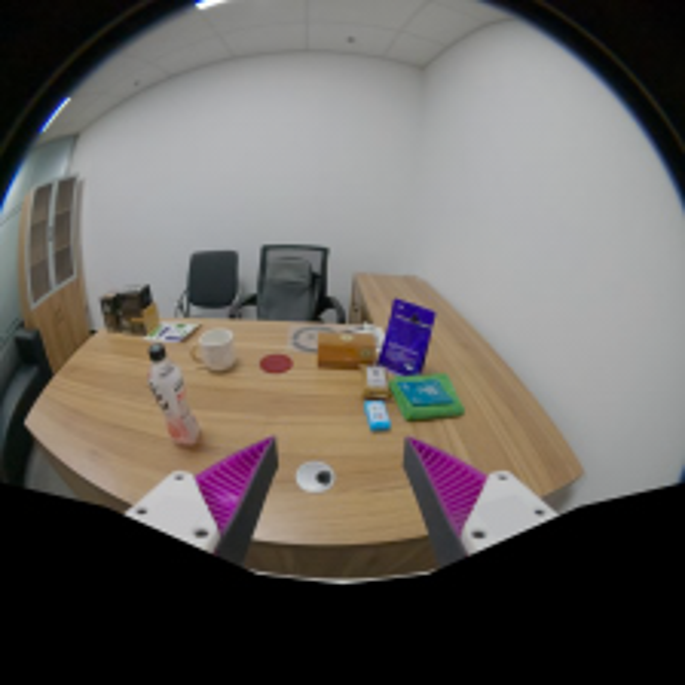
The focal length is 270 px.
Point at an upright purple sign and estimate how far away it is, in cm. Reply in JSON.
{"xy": [408, 337], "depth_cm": 68.6}
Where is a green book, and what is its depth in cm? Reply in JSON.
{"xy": [435, 411], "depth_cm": 56.3}
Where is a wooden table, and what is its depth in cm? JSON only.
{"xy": [307, 408], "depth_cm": 57.7}
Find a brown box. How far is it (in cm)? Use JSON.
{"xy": [340, 347], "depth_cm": 68.6}
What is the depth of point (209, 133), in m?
1.323
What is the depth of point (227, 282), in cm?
164.3
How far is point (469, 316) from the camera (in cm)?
114.7
